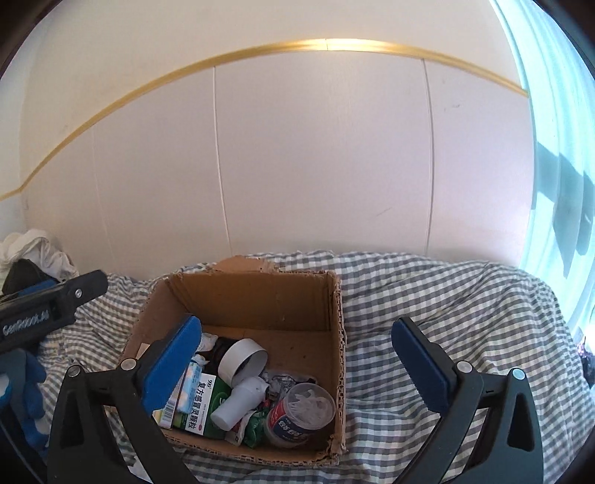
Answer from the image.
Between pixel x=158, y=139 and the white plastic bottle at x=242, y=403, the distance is 0.497 meters.
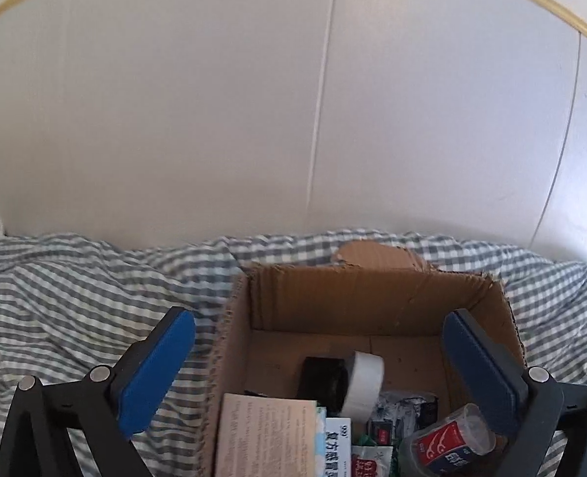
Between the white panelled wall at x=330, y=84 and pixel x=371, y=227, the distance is 0.200 meters.
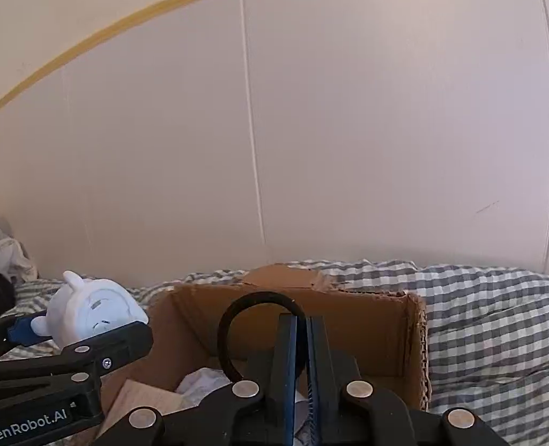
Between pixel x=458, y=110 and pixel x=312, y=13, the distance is 0.210 meters.
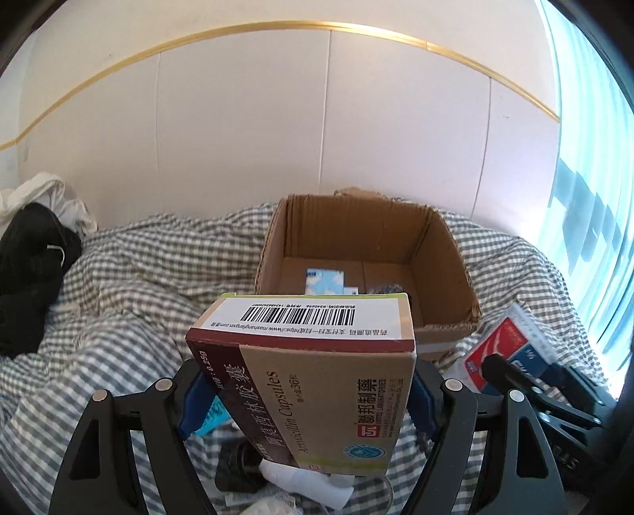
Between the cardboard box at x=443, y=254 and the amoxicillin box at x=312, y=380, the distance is 0.350 meters.
